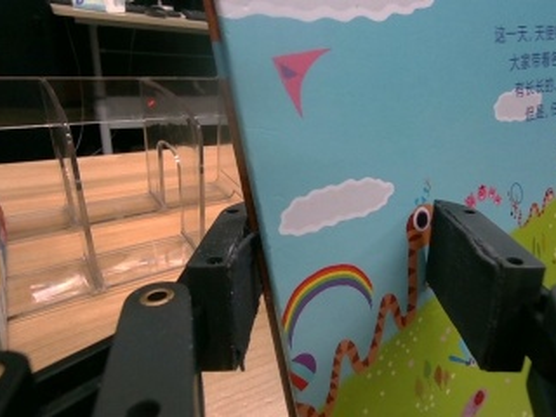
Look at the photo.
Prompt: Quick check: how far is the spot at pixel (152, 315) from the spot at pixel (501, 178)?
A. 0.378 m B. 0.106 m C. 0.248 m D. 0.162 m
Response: B

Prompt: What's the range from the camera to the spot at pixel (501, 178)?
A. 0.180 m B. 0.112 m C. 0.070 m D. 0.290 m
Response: B

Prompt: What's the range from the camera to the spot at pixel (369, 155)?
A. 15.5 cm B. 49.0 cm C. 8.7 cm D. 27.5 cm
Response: C

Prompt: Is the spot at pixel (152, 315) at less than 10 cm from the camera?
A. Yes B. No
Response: A

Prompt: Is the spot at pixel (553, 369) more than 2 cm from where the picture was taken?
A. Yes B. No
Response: A

